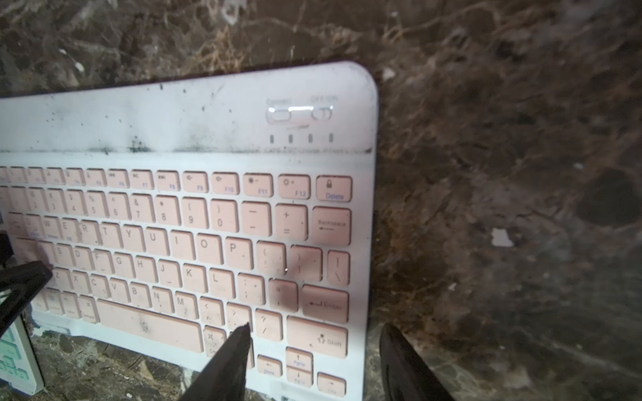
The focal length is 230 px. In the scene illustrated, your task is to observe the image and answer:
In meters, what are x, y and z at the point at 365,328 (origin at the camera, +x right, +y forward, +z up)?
(0.019, 0.100, -0.051)

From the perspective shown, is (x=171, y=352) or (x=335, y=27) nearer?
(x=335, y=27)

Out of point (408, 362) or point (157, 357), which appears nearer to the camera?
point (408, 362)

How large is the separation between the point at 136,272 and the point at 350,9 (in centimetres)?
16.0

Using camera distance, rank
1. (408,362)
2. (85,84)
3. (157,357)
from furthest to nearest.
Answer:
(157,357) → (85,84) → (408,362)

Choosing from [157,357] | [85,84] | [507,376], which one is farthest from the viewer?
[157,357]

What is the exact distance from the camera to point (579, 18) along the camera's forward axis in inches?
2.69

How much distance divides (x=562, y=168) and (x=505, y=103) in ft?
0.085

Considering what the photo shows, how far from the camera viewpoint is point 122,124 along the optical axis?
114mm

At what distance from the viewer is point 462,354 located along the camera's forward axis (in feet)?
0.314

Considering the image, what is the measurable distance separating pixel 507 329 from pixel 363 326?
0.176 ft

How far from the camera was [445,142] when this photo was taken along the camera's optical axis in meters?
0.083

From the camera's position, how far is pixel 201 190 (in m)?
0.107

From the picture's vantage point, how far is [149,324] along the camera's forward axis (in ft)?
0.444

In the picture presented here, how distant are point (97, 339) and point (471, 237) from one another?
0.762ft

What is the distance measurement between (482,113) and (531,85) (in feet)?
0.045

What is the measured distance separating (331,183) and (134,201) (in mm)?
107

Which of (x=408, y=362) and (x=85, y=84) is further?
(x=85, y=84)

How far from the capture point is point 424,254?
9.2cm

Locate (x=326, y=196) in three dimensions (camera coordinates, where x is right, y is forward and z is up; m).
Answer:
(0.002, 0.093, 0.002)

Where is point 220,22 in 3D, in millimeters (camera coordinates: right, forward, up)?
(-41, 94, 68)

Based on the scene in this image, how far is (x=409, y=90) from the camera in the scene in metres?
0.083

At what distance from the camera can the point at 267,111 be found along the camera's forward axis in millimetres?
93
